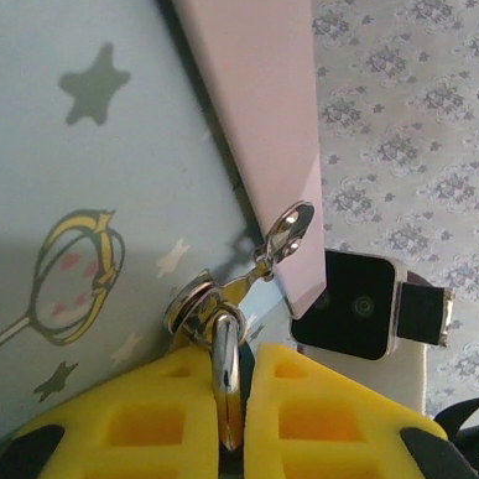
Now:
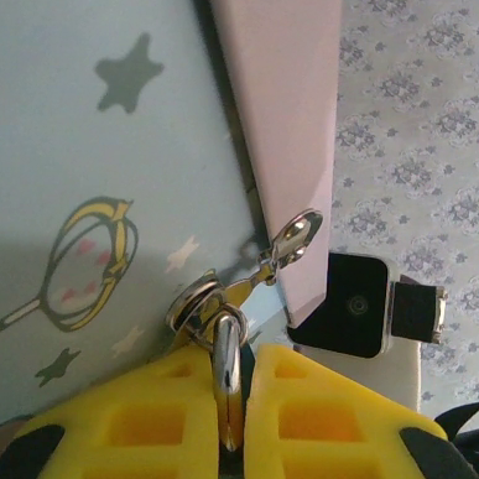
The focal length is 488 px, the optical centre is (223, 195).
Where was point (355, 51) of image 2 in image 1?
[342, 24]
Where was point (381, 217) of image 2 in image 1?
[367, 194]
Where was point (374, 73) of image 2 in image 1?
[360, 47]
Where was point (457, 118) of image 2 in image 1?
[444, 93]
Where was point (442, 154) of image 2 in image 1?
[429, 130]
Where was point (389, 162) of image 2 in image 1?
[375, 139]
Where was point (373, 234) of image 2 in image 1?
[358, 212]
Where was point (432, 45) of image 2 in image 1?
[420, 18]
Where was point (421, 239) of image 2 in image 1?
[406, 217]
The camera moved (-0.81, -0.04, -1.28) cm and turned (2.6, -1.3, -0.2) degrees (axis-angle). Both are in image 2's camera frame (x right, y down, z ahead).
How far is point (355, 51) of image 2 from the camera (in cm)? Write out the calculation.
Match in image 1: (342, 24)
Lens distortion: small
With the camera's turn undone = (342, 24) rotated by (-2.6, 1.3, 0.2) degrees = (353, 48)
Disparity in y = 48 − 51 = -3 px, too small to triangulate
Depth ≈ 65.4 cm
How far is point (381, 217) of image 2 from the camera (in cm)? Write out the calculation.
Match in image 1: (367, 194)
Lens distortion: small
With the camera's turn undone = (367, 194) rotated by (-2.6, 1.3, 0.2) degrees = (379, 217)
Disparity in x = 379 − 381 = -2 px, too small to triangulate
Depth ≈ 64.4 cm
